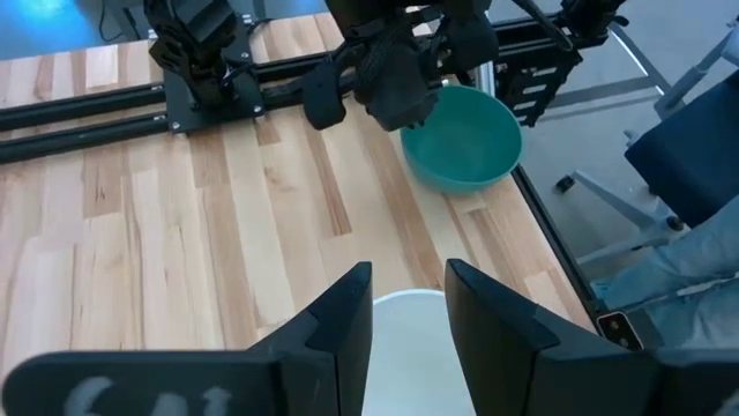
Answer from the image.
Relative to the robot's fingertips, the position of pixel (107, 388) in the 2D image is lower.
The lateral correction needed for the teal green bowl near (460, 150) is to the right.
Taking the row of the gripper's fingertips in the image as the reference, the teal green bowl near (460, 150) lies above it.
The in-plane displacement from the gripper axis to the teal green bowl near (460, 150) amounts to 10.6cm to the right and 4.0cm down.
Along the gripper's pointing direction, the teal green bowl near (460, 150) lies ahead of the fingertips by 41.2cm.
